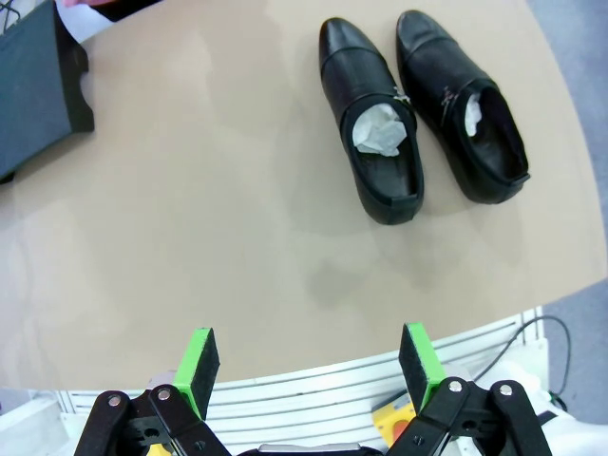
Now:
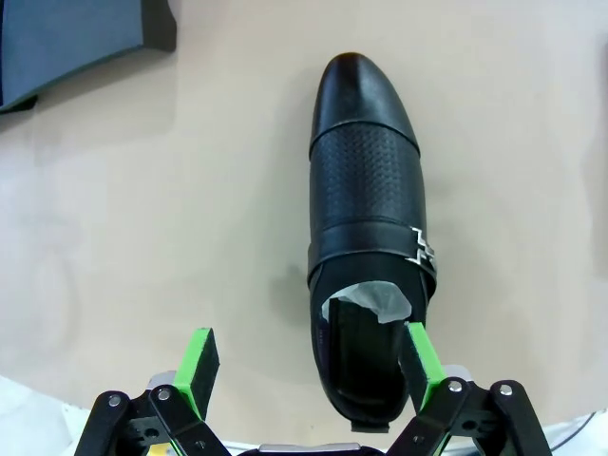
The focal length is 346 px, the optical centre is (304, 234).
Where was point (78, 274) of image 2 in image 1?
[55, 286]
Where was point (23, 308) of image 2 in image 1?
[21, 324]
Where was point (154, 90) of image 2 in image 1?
[85, 157]
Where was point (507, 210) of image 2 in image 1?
[305, 182]
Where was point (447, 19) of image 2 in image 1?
[250, 66]
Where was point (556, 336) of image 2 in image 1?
[379, 268]
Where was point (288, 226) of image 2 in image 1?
[168, 225]
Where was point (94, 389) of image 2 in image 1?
[74, 371]
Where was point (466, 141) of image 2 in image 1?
[267, 144]
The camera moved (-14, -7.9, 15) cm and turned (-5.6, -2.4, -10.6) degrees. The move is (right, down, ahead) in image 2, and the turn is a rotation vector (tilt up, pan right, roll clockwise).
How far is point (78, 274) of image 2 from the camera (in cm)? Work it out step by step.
Match in image 1: (55, 286)
Lens distortion: too large to triangulate
Estimated depth ≈ 32.9 cm
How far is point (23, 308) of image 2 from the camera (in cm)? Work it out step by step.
Match in image 1: (21, 324)
Lens distortion: too large to triangulate
Estimated depth ≈ 35.2 cm
